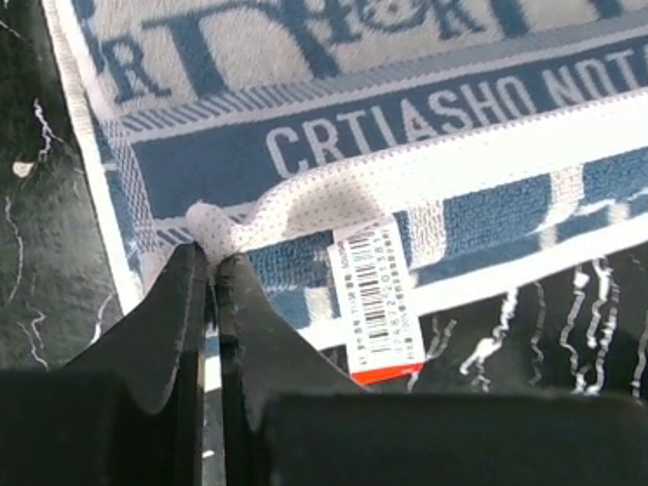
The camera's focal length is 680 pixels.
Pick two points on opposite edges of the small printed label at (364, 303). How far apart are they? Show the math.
Physical size ≈ 1.5 cm
Edges: (341, 308), (407, 295)
Size in the image = √((407 − 341)² + (308 − 295)²) = 67 px
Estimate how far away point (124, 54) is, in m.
0.216
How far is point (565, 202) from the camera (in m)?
0.170
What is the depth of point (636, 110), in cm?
17.0
